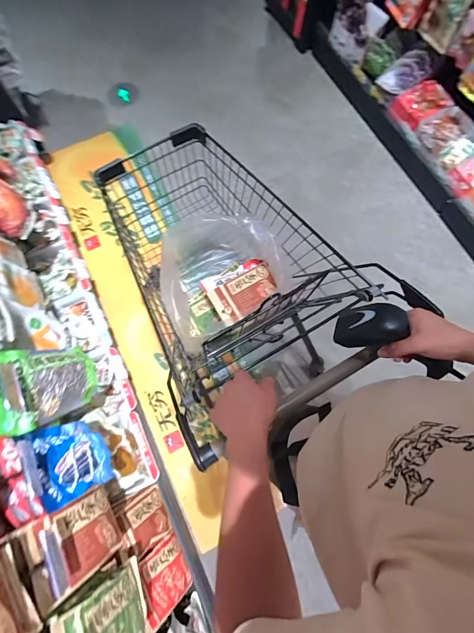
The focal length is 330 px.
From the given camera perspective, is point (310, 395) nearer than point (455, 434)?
No

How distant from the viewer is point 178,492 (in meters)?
1.274

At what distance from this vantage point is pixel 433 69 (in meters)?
1.695

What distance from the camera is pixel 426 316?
1.529 ft

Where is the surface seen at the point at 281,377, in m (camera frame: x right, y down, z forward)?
(0.192, 0.262, 1.427)

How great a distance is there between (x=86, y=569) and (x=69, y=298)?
91.5 cm

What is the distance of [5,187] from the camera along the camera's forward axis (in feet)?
3.346

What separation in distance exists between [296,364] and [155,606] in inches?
36.61

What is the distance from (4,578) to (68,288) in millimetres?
1021

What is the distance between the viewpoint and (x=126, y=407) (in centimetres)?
116.6

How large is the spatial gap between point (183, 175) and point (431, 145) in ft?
4.120

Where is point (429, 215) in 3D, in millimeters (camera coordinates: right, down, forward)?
(963, -507, 1673)

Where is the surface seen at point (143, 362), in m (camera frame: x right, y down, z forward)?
(-0.416, 0.204, 1.437)

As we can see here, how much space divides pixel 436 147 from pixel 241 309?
131.3cm

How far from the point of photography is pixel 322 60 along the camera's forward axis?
176.7 cm

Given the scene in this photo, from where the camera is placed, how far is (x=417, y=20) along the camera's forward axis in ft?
4.562

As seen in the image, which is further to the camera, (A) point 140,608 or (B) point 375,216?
(B) point 375,216

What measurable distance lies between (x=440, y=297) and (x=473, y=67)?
914 millimetres

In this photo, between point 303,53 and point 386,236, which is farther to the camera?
point 303,53

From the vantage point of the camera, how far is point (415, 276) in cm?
160.2

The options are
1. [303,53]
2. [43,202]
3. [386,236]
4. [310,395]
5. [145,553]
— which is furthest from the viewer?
[303,53]

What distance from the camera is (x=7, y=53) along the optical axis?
136.8 cm

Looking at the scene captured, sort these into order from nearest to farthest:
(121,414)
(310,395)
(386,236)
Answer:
(310,395) → (121,414) → (386,236)
